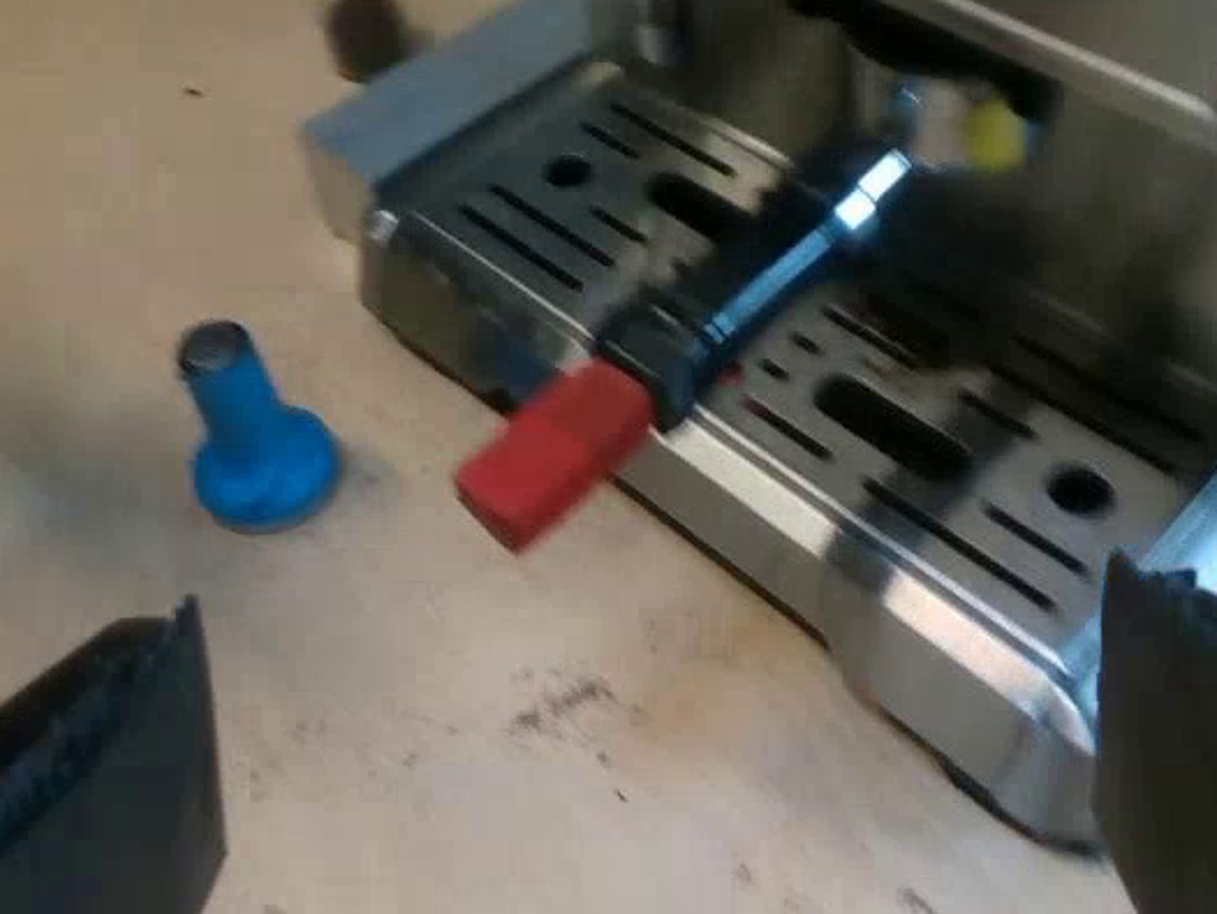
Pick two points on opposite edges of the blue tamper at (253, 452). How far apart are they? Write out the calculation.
Real span ≈ 6.9 cm
Opposite edges: (179, 363), (306, 516)
Span in the image = √((306 - 179)² + (516 - 363)²) = 199 px
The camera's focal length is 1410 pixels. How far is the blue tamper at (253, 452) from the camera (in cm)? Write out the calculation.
Distance from the camera = focal length × real span / span in the image = 1410 × 6.9 / 199 = 48.9 cm
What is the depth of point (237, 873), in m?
0.409
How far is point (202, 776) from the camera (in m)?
0.099
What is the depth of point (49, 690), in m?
0.084
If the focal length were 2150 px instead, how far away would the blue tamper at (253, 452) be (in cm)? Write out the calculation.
Distance from the camera = focal length × real span / span in the image = 2150 × 6.9 / 199 = 74.5 cm
